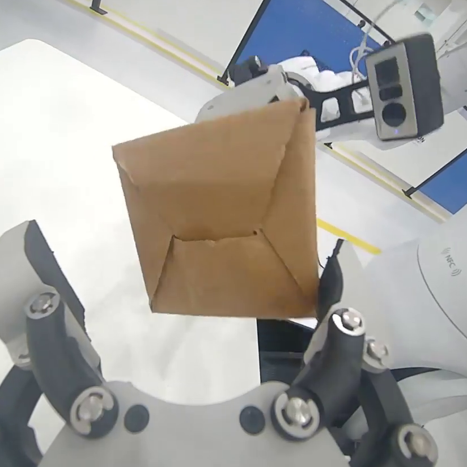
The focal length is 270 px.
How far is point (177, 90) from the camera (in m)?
2.276
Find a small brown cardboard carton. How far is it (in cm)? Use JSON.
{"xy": [221, 197], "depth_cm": 11.0}
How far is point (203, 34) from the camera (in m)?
2.642
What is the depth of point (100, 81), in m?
0.625
